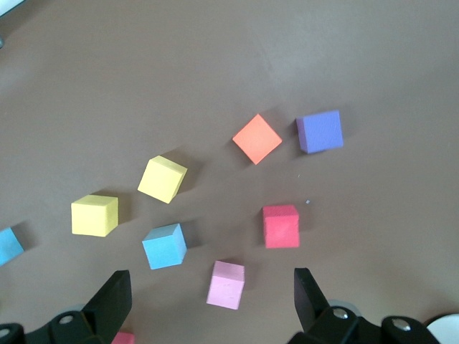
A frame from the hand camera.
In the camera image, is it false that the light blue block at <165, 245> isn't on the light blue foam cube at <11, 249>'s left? no
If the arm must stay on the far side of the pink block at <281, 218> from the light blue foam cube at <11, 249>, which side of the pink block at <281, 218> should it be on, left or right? right
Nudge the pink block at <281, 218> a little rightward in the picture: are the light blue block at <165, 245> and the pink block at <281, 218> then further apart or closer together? further apart
